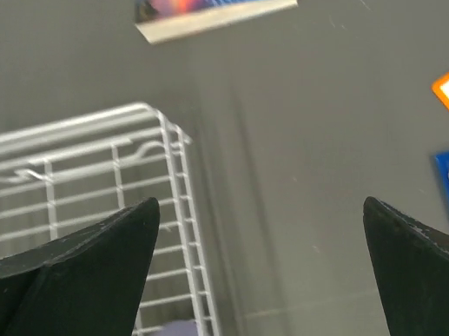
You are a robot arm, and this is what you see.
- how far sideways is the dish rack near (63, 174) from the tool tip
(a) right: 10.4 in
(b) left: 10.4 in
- (b) left: 10.4 in
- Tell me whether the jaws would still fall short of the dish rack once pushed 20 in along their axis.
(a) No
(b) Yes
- (a) No
